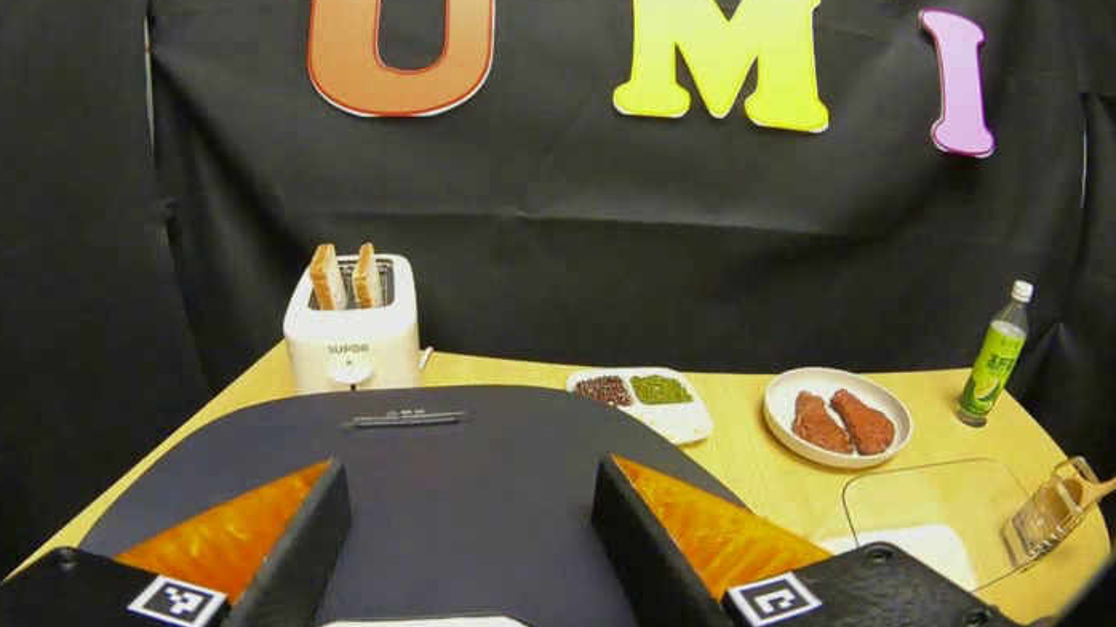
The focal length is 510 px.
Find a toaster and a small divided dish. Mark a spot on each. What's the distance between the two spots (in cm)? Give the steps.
Toaster: at (350, 344), depth ≈ 42.7 cm
Small divided dish: at (685, 421), depth ≈ 49.7 cm
Offset in the image plane ≈ 35.0 cm
Depth offset = 49.7 − 42.7 = 7.0 cm
Total distance = √(offset in the image plane² + depth offset²) = √(35.0² + 7.0²) = 35.7 cm
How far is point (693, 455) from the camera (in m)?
0.465
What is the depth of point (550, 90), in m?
0.641
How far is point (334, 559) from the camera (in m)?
0.121
